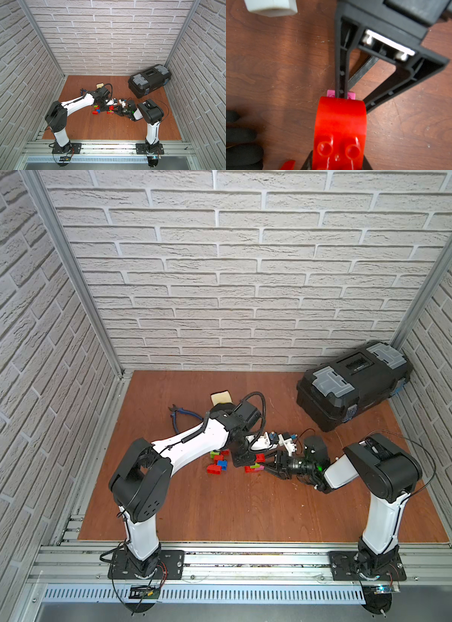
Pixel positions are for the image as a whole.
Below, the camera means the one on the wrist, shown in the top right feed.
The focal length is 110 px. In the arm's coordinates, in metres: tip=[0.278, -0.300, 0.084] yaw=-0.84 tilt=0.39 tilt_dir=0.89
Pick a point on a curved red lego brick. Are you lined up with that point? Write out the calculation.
Curved red lego brick: at (340, 123)
Going straight down, the gripper lands at: (336, 152)
Gap right in the image ~ 0.003 m
Gap up in the image ~ 0.032 m
Image right, in the arm's axes = (cos(yaw), sin(yaw)) = (cos(-0.84), sin(-0.84)) = (0.667, -0.745)
Image up, in the arm's axes = (-sin(yaw), cos(yaw)) = (0.745, 0.667)
Move = gap right * image right + gap up * image up = 0.003 * (0.667, -0.745) + 0.032 * (0.745, 0.667) = (0.026, 0.019) m
Goal = tip + move = (0.278, -0.300) + (0.026, 0.019) = (0.304, -0.281) m
Length of the move = sqrt(0.026**2 + 0.019**2) = 0.032 m
Lined up (within 0.02 m)? 0.032 >= 0.02, so no
